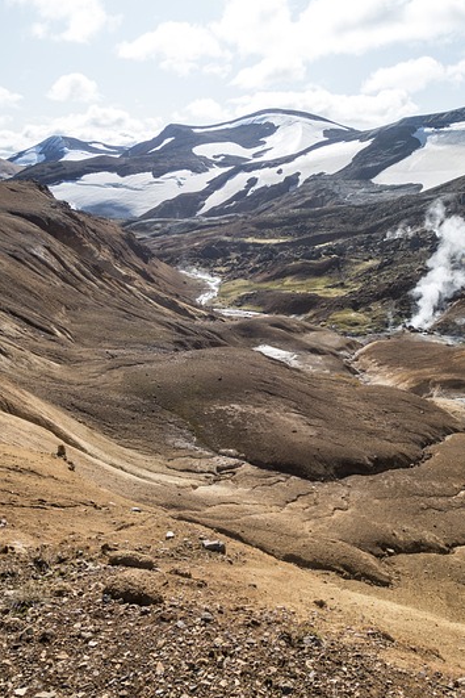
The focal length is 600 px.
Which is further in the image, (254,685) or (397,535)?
(397,535)

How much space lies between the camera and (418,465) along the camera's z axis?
1871 inches

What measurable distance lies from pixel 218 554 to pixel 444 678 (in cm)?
925

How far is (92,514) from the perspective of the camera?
2232cm

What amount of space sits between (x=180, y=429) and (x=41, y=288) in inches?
1323

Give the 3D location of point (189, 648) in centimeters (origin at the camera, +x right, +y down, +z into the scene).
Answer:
(-91, 642, 1307)

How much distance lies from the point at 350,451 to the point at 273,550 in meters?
19.1

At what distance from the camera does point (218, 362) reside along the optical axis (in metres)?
59.0

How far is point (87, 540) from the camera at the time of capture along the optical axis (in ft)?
61.2

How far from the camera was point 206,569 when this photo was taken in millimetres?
19177

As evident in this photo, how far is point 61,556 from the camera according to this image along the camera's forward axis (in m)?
16.8

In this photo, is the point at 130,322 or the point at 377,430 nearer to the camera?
the point at 377,430

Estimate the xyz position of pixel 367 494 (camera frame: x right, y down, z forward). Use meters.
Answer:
(9.08, 9.83, 40.62)

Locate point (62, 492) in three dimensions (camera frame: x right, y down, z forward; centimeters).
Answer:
(-660, 556, 2349)

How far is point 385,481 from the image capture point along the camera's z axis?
42943 mm

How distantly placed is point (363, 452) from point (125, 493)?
22817 millimetres

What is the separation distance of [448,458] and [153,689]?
4237cm

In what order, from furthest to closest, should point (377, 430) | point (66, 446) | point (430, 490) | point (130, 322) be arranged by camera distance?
point (130, 322)
point (377, 430)
point (430, 490)
point (66, 446)

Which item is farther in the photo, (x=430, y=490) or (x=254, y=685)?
(x=430, y=490)

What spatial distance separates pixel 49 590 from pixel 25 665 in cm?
298

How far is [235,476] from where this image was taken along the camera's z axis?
40113 millimetres

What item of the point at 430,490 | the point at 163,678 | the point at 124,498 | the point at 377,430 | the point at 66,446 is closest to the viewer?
the point at 163,678

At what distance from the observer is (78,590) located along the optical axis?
14.9 meters
